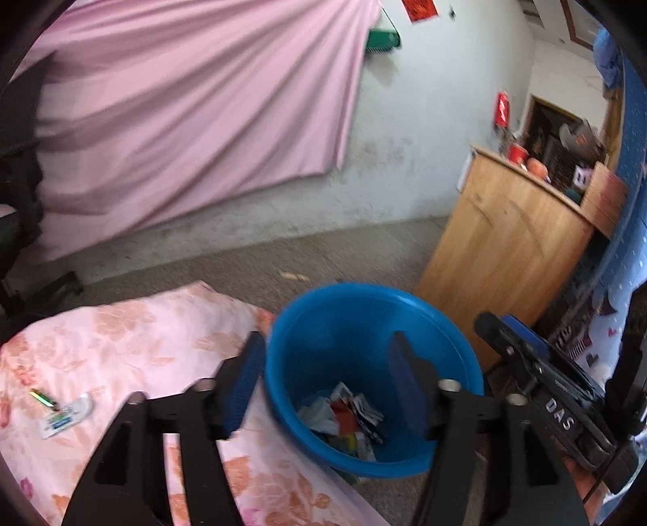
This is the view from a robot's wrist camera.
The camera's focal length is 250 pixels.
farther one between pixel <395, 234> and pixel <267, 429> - Pixel <395, 234>
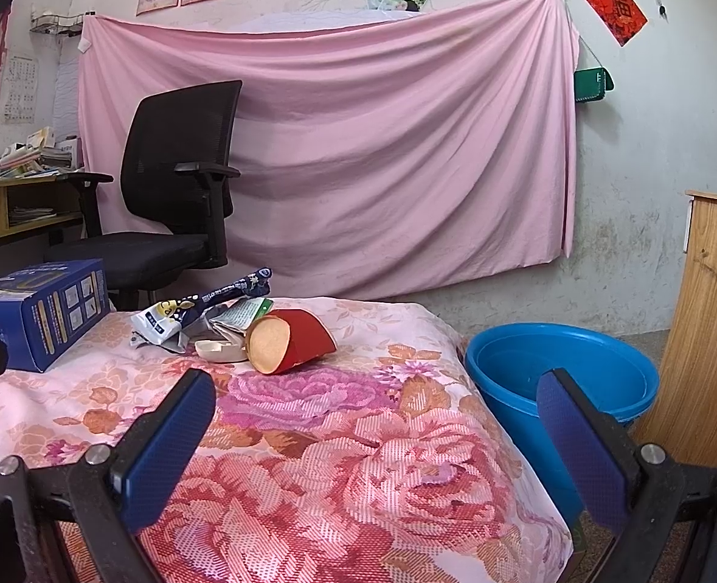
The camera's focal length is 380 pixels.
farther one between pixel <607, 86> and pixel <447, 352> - Pixel <607, 86>
